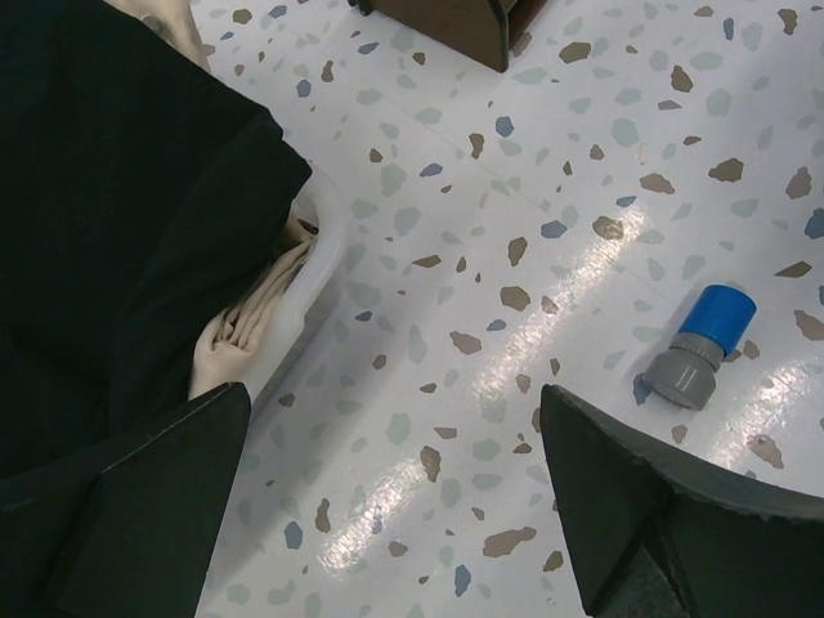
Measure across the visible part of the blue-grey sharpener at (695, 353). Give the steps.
Physical size ≈ 6.7 cm
Edge pixels: (668, 399), (734, 289)
Size in pixels = √((734 − 668)² + (399 − 289)²) = 128 px
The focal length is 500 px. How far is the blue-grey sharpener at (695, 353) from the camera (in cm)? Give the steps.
Distance from the camera = focal length × physical size / size in pixels = 500 × 6.7 / 128 = 26.2 cm
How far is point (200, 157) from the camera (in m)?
0.214
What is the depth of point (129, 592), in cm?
8.6
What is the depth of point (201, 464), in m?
0.114
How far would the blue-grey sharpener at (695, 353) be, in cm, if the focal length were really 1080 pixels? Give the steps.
Distance from the camera = focal length × physical size / size in pixels = 1080 × 6.7 / 128 = 56.5 cm
